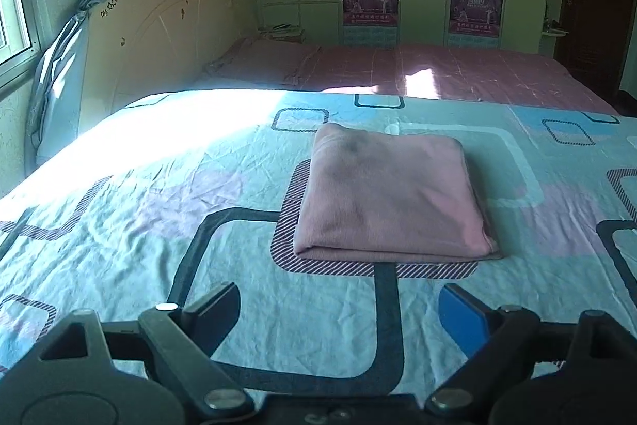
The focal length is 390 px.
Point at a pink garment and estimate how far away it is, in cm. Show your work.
Pixel: (382, 197)
Edges: (306, 190), (475, 200)
Size in pixels = √((475 − 306)² + (200 − 190)²) = 169 px
Actual size ≈ 24.4 cm
Depth = focal length × actual size / size in pixels = 390 × 24.4 / 169 = 56.3 cm
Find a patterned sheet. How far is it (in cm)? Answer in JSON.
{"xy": [594, 202], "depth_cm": 55.2}
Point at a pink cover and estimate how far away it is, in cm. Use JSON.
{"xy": [422, 71], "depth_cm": 168.7}
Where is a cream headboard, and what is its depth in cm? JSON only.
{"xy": [178, 11], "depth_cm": 139.1}
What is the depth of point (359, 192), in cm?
51.4
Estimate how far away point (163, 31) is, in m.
1.309
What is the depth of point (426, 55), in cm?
190.0
